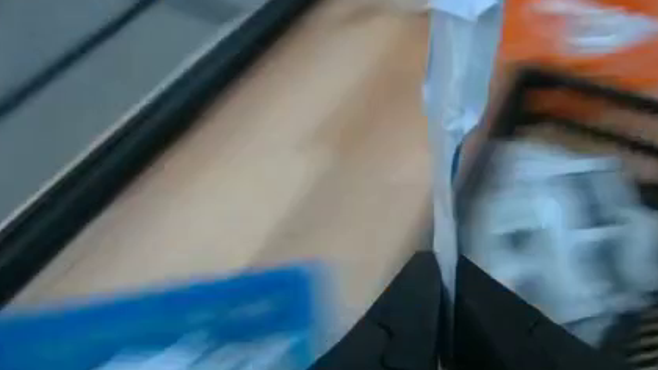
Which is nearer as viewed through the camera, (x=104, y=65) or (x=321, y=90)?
(x=321, y=90)

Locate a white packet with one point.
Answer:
[456, 90]

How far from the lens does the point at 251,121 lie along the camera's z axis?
33.5 centimetres

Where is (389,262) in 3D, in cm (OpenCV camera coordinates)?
(3.1, 4.0, 25.8)

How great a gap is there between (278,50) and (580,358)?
0.35m

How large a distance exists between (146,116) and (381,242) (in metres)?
0.17

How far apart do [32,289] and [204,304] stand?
138 millimetres

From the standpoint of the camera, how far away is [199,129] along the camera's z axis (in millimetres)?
337

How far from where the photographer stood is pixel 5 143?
1.66m

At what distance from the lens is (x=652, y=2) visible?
0.34m

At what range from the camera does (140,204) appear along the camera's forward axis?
0.30 meters

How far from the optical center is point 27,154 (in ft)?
5.30

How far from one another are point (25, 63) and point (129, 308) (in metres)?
2.02

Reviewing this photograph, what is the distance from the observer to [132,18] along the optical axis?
6.590 ft

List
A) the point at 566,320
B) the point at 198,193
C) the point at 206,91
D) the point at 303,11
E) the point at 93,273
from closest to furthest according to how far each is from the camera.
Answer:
the point at 566,320 → the point at 93,273 → the point at 198,193 → the point at 206,91 → the point at 303,11

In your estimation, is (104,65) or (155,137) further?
(104,65)

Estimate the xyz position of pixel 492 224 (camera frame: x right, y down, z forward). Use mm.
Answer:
(82, 20, 245)

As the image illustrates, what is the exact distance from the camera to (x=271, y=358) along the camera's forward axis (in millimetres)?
194
